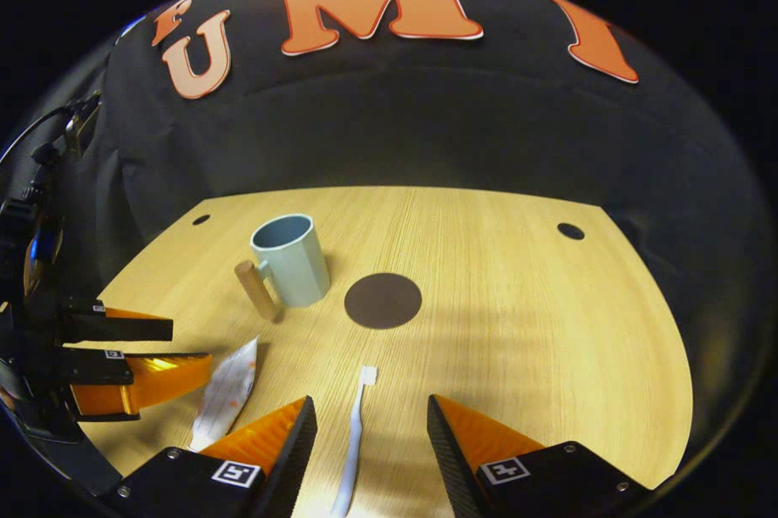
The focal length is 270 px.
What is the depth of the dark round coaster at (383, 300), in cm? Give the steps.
True size ≈ 9.2 cm
Edges: (344, 300), (422, 300)
Apparent size = 422 − 344 = 78 px
Depth = focal length × true size ÷ apparent size = 270 × 9.2 ÷ 78 = 31.8 cm
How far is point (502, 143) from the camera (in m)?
0.393
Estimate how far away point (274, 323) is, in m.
0.311
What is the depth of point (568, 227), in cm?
37.8
